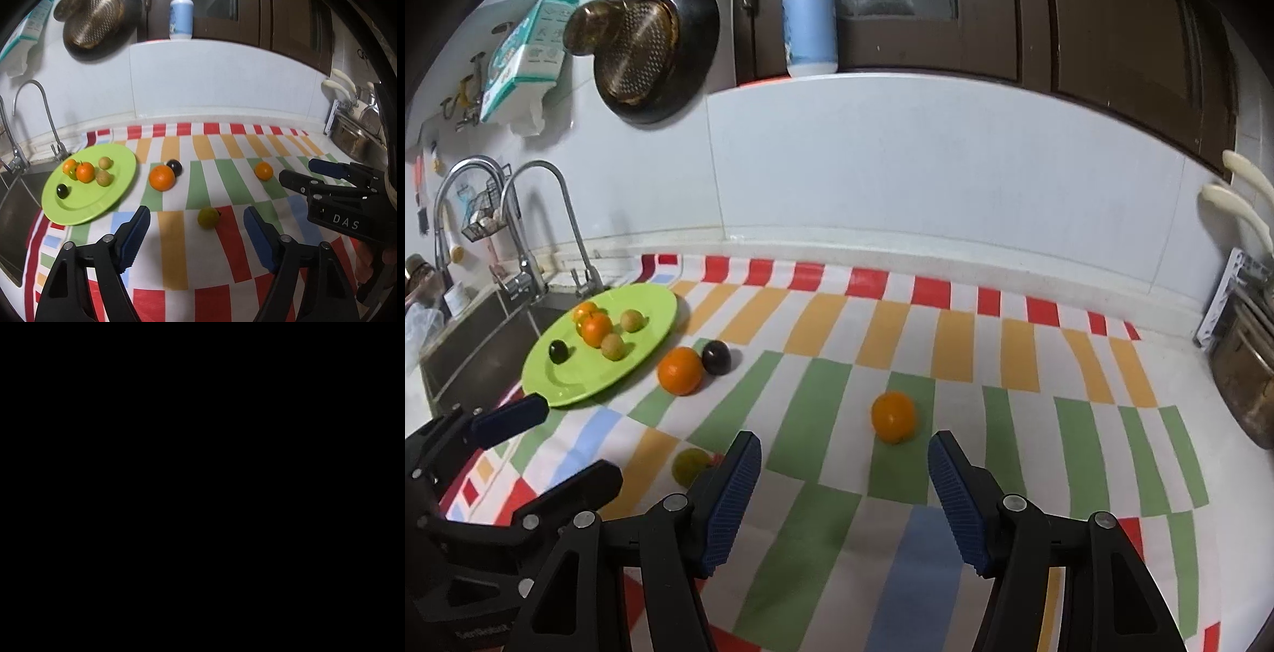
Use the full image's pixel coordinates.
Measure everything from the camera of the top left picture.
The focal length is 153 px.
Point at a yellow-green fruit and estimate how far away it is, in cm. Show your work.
Pixel: (208, 218)
Edge pixels: (197, 214), (219, 221)
Size in pixels = √((219 − 197)² + (221 − 214)²) = 23 px
Real size ≈ 2.8 cm
Depth = focal length × real size ÷ size in pixels = 153 × 2.8 ÷ 23 = 18.6 cm
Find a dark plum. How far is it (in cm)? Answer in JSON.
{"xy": [174, 167], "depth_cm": 25.3}
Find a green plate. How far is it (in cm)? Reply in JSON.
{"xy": [119, 158], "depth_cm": 28.4}
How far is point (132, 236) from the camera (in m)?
0.079
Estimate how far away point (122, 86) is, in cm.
32.1
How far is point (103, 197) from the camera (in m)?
0.206
